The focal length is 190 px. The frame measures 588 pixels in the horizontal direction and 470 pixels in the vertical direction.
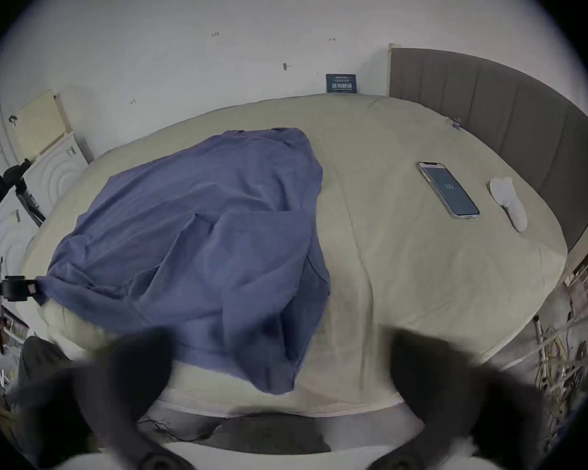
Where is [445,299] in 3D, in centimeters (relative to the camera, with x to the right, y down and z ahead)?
(18.4, 7.7, 17.9)

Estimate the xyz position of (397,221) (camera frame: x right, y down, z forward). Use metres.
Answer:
(0.159, -0.021, 0.273)

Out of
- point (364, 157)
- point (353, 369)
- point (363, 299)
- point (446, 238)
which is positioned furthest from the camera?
point (364, 157)

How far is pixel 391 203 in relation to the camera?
0.303m

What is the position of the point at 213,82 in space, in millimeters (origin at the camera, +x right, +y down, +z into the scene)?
(-431, -854, 794)

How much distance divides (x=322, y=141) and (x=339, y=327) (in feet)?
1.502

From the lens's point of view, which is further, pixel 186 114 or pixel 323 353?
pixel 186 114

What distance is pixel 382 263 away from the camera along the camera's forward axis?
22.4 cm

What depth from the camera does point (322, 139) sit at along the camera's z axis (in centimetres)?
49.0

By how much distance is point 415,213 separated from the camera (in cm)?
28.1

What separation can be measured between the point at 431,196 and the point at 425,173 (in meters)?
0.089

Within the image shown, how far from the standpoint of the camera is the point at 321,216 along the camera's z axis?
0.290m

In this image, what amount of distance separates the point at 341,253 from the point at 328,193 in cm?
13.0

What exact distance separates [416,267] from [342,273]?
0.329ft

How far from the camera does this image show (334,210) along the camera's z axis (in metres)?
0.298

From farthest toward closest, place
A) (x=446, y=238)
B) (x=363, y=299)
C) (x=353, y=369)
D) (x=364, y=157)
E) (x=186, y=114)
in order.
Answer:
(x=186, y=114) > (x=364, y=157) > (x=446, y=238) > (x=363, y=299) > (x=353, y=369)

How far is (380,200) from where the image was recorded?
31.0 cm

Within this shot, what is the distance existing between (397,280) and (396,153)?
0.375 meters

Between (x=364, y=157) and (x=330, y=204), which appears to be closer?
(x=330, y=204)

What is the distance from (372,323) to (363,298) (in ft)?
0.096

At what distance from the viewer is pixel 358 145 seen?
1.516 ft

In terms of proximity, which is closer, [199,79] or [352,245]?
[352,245]

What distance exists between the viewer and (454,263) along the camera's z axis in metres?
0.209
